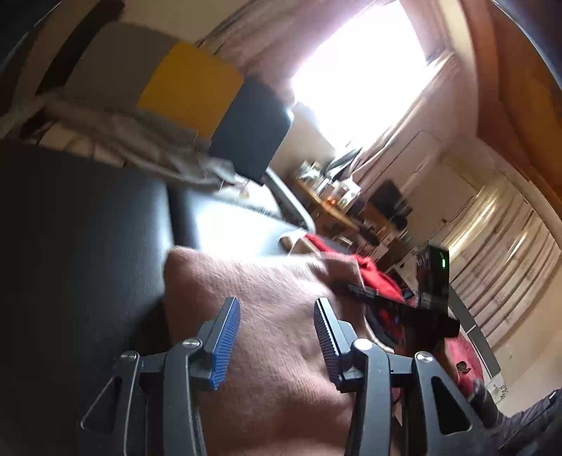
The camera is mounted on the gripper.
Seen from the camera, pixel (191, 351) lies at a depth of 7.0 centimeters.
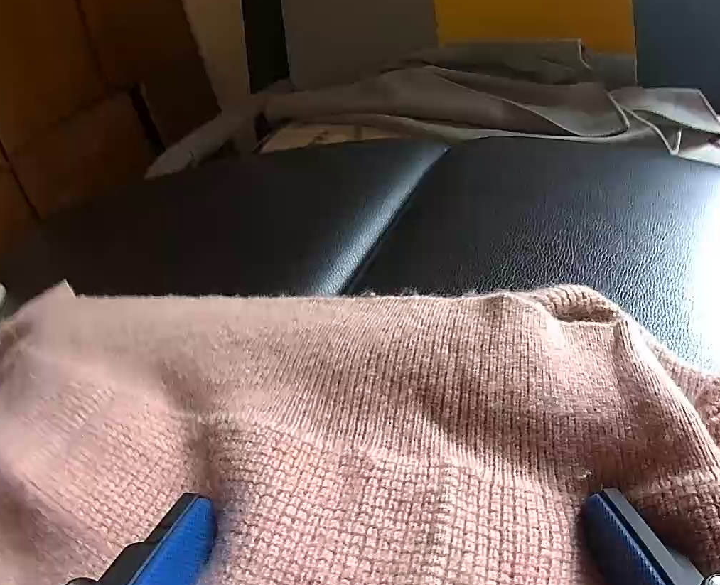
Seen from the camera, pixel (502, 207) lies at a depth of 27.0 centimeters.
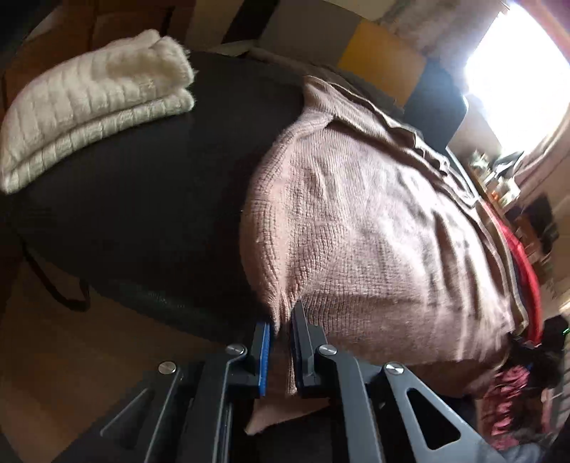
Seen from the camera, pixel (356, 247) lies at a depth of 16.8 centimeters.
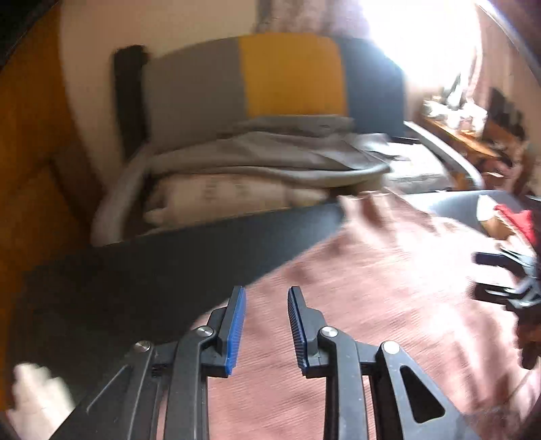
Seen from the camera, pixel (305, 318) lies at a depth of 8.6 centimeters.
